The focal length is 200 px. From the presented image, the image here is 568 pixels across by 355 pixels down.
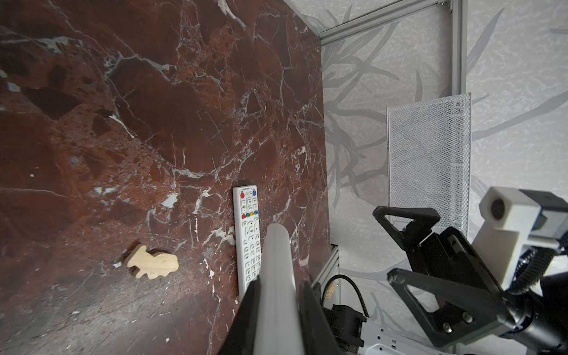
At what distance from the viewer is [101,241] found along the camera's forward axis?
19.3 centimetres

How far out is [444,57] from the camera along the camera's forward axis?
58.2 centimetres

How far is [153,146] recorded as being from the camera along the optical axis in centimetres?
23.3

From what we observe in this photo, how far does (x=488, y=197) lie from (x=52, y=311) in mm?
409

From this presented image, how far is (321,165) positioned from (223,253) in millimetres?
446

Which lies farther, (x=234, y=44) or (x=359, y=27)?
(x=359, y=27)

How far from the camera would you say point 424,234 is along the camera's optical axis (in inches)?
11.01

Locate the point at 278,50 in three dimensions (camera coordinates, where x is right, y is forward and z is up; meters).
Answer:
(-0.014, 0.454, 0.265)

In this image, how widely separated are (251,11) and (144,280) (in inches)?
17.14

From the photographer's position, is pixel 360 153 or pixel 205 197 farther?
pixel 360 153

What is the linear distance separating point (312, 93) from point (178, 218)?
509mm

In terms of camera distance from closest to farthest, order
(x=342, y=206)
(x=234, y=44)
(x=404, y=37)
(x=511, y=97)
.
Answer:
(x=234, y=44) < (x=511, y=97) < (x=404, y=37) < (x=342, y=206)

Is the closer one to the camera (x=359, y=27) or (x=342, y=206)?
(x=359, y=27)

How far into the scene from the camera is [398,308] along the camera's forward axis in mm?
753

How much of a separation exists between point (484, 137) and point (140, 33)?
78.8cm

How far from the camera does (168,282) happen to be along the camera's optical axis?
247mm

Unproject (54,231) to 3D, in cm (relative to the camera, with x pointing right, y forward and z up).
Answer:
(-19.1, 16.6, -4.2)

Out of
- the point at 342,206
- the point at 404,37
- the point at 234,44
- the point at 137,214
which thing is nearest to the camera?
the point at 137,214

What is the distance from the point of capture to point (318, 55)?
2.155ft

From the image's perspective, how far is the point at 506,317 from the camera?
0.168 meters

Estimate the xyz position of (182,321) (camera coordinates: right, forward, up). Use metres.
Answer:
(-0.132, 0.264, -0.175)

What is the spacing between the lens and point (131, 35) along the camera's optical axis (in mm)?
213

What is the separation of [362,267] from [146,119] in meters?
0.830
